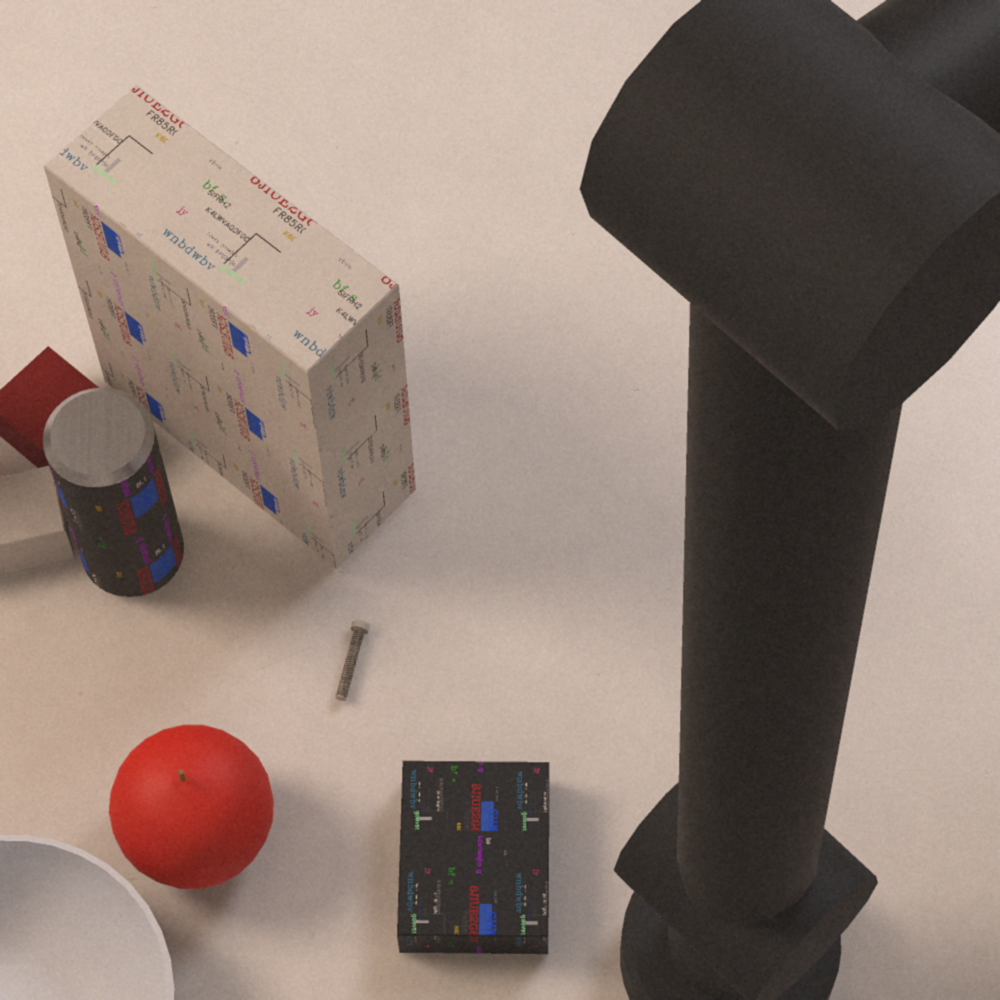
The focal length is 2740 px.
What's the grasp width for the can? 0.05 m
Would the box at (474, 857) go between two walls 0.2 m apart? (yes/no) yes
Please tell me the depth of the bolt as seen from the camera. 1.38 m
